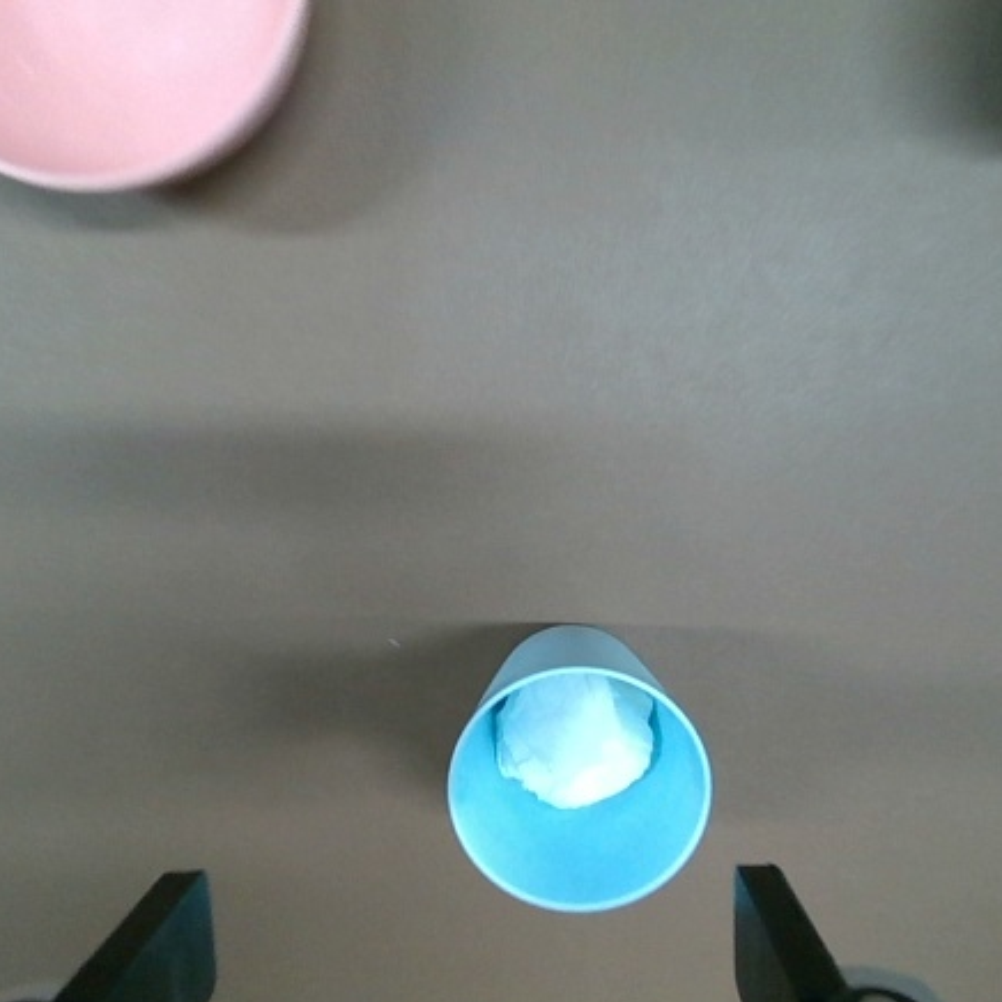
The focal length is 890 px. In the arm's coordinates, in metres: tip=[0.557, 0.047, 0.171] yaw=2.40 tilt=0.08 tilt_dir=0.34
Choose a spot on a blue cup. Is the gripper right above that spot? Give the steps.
Blue cup: pixel (603, 856)
Where the gripper would land: (509, 675)
Error right in the image ≈ 0.029 m
Error up in the image ≈ -0.059 m
Image right, in the arm's axes = (cos(yaw), sin(yaw)) = (cos(2.40), sin(2.40)) = (-0.737, 0.675)
Image up, in the arm's axes = (-sin(yaw), cos(yaw)) = (-0.675, -0.737)
Move = error right × image right + error up × image up = 0.029 × (-0.737, 0.675) + (-0.059) × (-0.675, -0.737) = (0.018, 0.063) m
Target = tip + move = (0.557, 0.047) + (0.018, 0.063) = (0.575, 0.110) m
Distance to move = √(0.018² + 0.063²) = 0.066 m
Lined up (within 0.02 m)? 0.066 ≥ 0.02, so no
